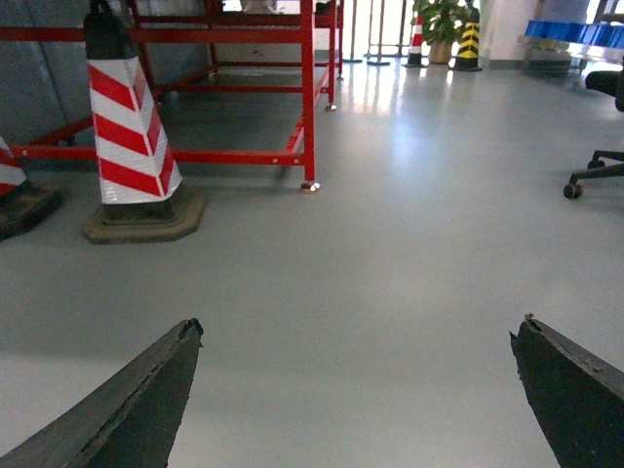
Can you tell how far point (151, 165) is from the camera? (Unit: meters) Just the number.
1.21
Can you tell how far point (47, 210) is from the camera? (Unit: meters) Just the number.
1.38
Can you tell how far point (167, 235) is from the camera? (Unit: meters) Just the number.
1.24
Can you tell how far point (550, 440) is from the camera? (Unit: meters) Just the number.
0.09
